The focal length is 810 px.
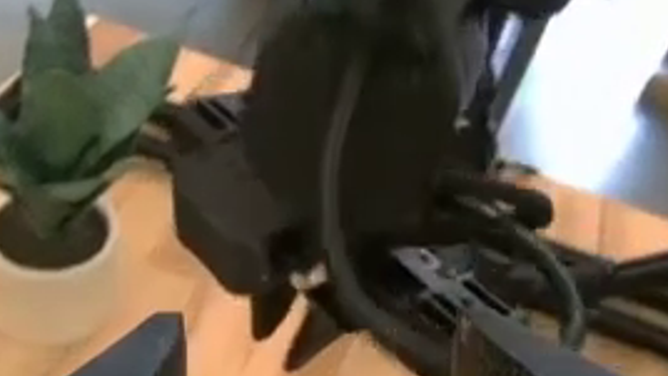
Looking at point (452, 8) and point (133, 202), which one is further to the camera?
point (133, 202)

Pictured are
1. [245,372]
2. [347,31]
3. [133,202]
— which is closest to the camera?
[347,31]

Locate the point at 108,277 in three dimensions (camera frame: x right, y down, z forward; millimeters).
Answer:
(-158, 62, 547)

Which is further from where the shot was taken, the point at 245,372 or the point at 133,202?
the point at 133,202

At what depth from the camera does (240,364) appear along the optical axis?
0.581m

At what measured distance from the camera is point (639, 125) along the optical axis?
248.9cm

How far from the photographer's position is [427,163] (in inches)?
9.14

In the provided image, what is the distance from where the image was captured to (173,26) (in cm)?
243.6

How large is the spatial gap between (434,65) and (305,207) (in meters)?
0.068

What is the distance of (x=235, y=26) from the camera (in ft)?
8.233

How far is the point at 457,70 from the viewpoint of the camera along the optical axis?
0.223m

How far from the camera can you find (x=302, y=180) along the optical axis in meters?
0.249

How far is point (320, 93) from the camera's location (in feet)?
0.755

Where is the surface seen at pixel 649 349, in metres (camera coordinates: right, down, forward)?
(0.255, 0.133, 0.687)

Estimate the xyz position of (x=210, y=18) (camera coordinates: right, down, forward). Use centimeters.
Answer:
(-39.3, -53.1, 251.7)

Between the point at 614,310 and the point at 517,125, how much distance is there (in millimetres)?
1694

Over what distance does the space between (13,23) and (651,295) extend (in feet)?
6.705

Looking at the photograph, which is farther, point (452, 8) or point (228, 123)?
point (228, 123)

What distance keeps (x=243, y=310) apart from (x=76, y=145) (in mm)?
207

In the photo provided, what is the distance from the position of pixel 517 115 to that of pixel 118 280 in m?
1.949

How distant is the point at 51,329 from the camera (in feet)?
1.786

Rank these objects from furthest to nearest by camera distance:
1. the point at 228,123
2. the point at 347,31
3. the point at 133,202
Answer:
the point at 133,202
the point at 228,123
the point at 347,31
